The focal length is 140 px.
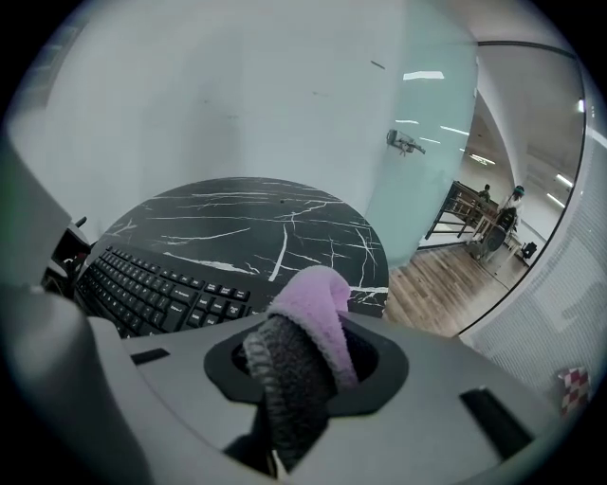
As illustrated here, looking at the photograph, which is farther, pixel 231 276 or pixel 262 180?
pixel 262 180

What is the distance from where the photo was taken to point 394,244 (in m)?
0.995

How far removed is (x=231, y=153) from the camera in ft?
1.798

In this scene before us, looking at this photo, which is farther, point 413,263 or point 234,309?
point 413,263

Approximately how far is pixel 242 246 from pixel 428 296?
153.4 centimetres

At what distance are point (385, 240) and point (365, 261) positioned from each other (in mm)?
803

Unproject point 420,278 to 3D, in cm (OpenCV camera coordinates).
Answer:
(116.1, 37.5, 119.5)

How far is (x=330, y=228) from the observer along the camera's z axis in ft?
1.102

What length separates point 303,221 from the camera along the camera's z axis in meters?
0.350

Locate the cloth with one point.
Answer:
[318,303]

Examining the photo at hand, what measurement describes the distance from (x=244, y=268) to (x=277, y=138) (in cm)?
61.2

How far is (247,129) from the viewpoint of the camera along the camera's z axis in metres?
0.504

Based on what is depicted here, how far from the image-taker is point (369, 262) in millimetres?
254

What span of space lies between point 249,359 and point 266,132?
733 mm

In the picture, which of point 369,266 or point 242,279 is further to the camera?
point 369,266

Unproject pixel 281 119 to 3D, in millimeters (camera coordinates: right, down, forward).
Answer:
(-107, -531, 510)

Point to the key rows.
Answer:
(152, 295)

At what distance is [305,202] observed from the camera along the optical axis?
45.2 centimetres

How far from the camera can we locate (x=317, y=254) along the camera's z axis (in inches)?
10.07
